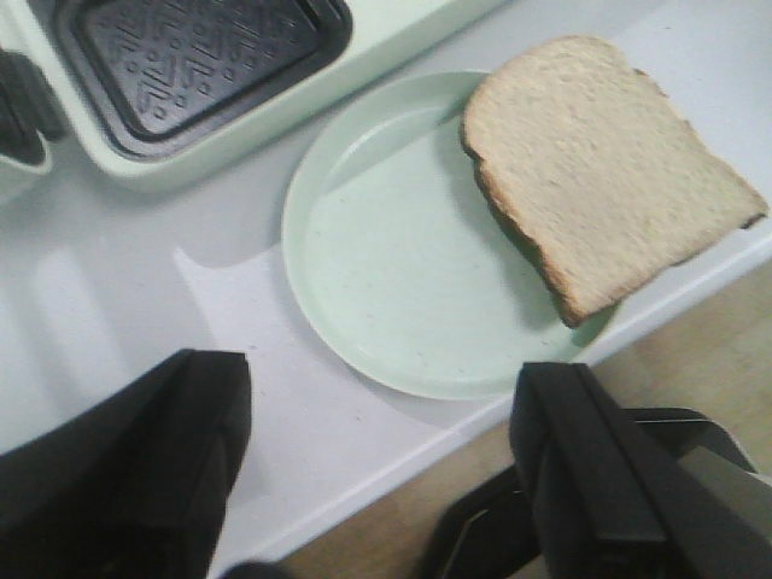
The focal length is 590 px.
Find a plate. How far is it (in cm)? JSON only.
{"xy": [411, 282], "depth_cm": 31.8}
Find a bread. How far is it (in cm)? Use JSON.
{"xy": [591, 165], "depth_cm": 29.9}
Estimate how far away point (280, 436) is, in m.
0.30
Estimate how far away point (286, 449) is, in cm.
30.2
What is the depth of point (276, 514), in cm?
29.4
